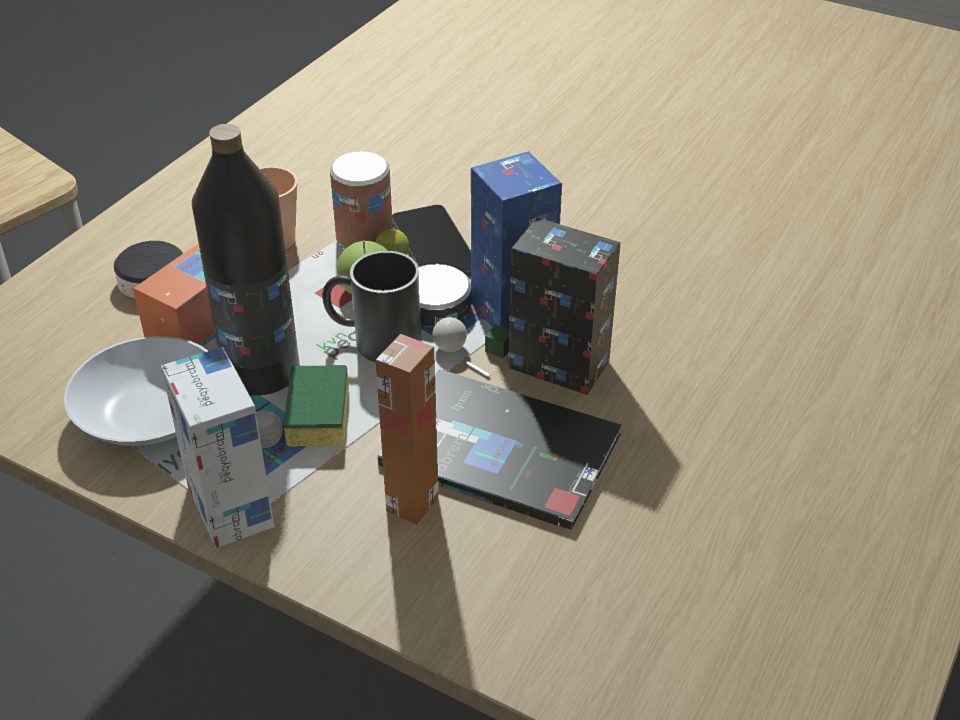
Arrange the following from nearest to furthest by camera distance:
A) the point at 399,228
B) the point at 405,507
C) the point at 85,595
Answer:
the point at 405,507
the point at 399,228
the point at 85,595

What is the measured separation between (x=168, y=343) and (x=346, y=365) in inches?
7.91

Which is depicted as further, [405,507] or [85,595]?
[85,595]

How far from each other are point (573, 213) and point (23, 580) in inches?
44.69

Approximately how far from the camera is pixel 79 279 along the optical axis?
1.54 metres

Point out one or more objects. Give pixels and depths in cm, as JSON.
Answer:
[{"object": "ball", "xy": [449, 334], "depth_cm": 141.4}, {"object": "box", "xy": [562, 304], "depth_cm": 132.3}]

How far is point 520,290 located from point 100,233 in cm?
61.1

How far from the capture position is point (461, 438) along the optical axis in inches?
51.85

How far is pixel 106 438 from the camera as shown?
1279mm

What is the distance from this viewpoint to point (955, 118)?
184.0 centimetres

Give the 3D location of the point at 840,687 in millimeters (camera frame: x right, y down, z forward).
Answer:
(320, 291, 1105)

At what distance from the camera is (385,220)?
5.129 ft

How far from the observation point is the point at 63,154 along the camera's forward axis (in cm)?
307.2

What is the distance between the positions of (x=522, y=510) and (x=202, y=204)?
443mm

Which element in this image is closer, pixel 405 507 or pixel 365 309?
pixel 405 507

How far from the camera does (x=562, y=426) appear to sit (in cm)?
133.1

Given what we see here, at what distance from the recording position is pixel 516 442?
1313 millimetres

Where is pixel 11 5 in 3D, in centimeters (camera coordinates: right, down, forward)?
(-138.8, -105.0, 368.5)
